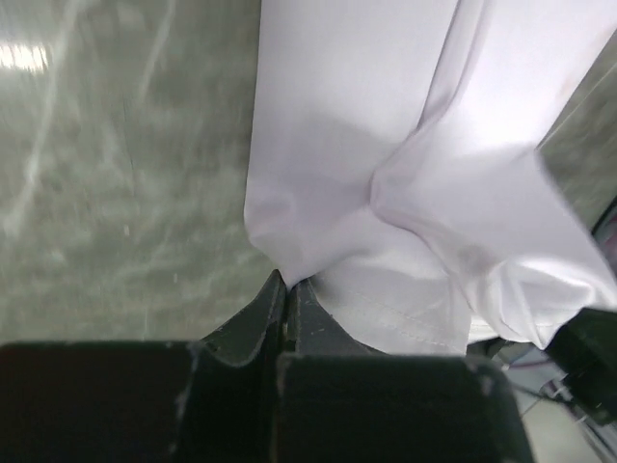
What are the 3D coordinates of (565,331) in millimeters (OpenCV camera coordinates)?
(314, 118, 453)

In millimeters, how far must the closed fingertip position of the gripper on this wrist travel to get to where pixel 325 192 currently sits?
73

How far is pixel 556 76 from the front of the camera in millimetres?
232

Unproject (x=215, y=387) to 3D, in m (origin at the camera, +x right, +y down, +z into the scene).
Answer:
(-0.011, 0.018, 0.044)

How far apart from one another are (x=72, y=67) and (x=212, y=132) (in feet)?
0.194

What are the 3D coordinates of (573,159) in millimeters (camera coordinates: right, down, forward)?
(215, -60, 302)

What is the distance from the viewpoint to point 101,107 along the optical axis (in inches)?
6.01

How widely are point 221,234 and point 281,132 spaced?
6.9cm

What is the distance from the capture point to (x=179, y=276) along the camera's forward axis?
223 millimetres

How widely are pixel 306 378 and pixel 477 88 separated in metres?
0.226

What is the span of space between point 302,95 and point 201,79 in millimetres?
46

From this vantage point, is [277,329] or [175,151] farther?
[175,151]

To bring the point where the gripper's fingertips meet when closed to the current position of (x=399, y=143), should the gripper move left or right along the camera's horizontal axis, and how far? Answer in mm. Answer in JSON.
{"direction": "right", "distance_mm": 59}

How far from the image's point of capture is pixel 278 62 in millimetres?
165

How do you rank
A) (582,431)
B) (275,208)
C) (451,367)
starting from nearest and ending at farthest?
(451,367), (275,208), (582,431)

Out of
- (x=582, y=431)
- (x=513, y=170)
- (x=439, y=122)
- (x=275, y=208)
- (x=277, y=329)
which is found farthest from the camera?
(x=582, y=431)

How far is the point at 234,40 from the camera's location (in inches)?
6.15

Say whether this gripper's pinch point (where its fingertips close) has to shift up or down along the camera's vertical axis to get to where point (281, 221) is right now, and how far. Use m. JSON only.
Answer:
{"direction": "up", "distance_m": 0.024}

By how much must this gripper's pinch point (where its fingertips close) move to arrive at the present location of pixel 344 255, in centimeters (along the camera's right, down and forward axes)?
(2.3, -0.8, 2.0)

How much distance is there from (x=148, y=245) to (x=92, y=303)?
0.165 feet

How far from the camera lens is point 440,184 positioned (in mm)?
236

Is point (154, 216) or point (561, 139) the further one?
point (561, 139)

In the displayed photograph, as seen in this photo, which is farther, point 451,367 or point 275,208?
point 275,208

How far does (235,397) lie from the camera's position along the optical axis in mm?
49

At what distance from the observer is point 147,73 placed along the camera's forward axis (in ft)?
0.497

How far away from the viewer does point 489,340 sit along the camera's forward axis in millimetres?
478

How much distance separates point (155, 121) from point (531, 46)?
207 millimetres
